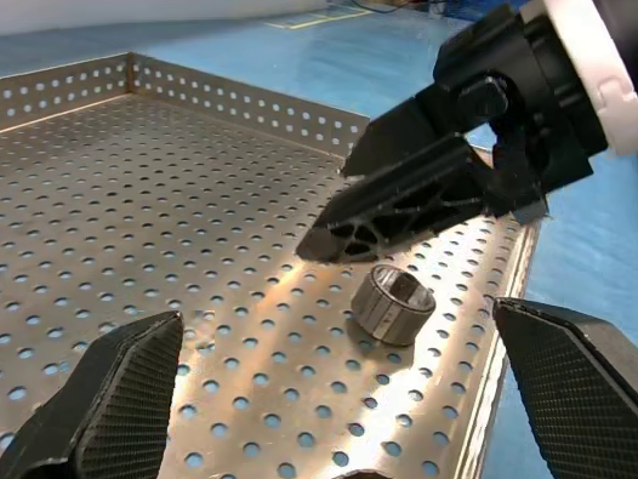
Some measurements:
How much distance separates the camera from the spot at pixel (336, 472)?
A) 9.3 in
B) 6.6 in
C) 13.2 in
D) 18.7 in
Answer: B
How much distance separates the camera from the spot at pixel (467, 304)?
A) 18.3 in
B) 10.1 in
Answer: B
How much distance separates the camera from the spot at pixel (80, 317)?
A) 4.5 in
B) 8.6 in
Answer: B
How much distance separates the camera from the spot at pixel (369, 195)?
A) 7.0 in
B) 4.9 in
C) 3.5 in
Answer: A
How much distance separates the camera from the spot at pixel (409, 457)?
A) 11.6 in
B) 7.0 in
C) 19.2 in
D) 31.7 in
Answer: B
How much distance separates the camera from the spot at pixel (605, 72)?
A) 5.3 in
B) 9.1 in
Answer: A
